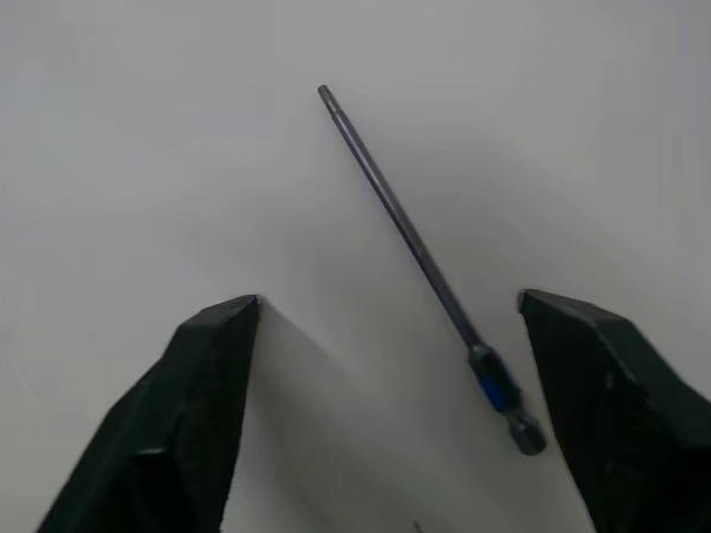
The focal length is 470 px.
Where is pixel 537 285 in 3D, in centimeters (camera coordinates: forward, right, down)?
(12.0, 4.7, 0.5)

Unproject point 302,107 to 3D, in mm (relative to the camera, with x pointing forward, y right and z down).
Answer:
(121, -14, -41)

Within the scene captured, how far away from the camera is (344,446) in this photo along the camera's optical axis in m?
0.11

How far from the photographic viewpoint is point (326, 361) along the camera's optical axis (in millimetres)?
110

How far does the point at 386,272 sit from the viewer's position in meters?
0.12

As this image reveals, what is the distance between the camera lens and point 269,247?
11.4 centimetres

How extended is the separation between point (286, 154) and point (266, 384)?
2.25 inches

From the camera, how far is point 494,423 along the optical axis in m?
0.11

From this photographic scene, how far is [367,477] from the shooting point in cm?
10.6

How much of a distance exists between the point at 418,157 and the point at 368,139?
0.01 metres

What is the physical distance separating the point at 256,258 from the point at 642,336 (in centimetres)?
8.0

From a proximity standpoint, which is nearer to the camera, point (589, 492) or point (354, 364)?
point (589, 492)

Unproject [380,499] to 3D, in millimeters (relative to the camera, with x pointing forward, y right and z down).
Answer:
(106, 6, 53)

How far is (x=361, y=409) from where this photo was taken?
109 mm

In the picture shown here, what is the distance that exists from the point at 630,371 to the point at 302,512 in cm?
7.4

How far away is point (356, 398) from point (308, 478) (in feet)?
0.07

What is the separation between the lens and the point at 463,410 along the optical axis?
112 mm

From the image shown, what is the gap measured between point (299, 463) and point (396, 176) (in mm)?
74

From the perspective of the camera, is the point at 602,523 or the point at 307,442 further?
the point at 307,442

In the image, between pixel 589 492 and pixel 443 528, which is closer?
pixel 589 492

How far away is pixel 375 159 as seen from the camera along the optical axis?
121 millimetres
